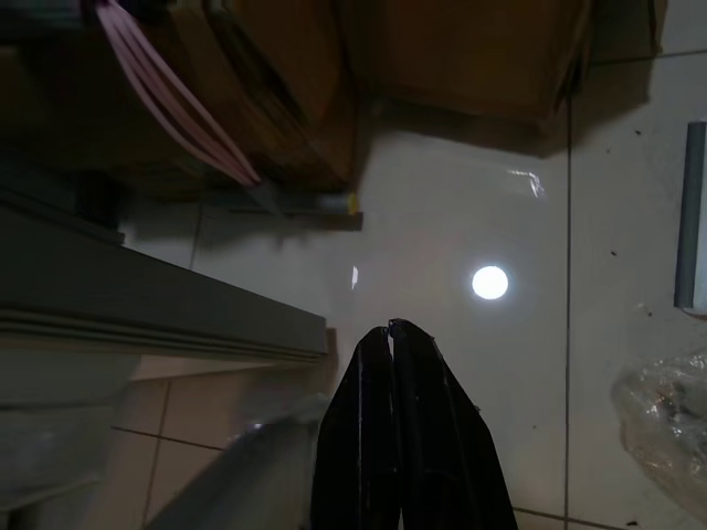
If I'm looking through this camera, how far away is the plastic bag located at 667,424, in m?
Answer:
0.484 m
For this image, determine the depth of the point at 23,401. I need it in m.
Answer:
0.262 m
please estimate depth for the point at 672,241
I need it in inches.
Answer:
21.8 in
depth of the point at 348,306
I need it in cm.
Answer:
65.3 cm
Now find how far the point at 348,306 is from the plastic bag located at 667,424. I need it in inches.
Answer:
15.9 in
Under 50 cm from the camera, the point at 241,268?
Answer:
No
